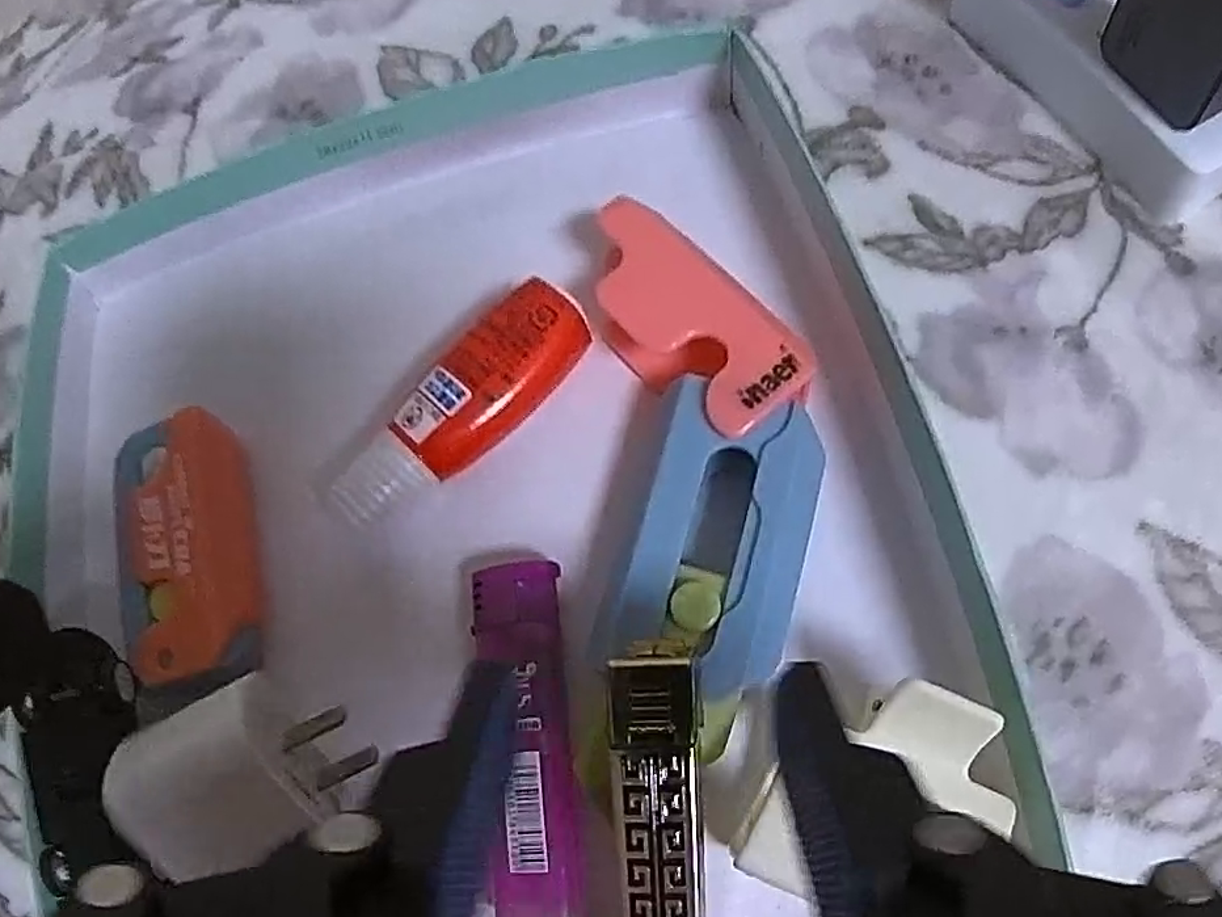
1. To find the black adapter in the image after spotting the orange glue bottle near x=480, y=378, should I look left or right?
Right.
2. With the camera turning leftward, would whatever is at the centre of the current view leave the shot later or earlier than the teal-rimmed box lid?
Earlier.
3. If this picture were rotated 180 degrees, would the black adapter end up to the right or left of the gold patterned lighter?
Left.
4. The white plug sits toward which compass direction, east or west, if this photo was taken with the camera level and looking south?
East.
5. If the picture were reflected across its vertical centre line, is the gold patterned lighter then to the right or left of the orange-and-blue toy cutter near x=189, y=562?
Left.
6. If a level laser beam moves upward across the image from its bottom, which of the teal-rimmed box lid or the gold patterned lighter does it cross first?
The gold patterned lighter.
